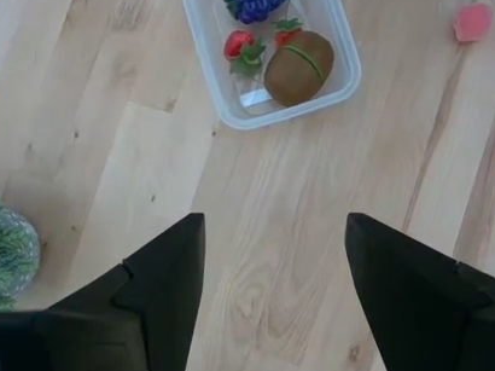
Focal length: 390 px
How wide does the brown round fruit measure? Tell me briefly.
Best guess: 1.9 in.

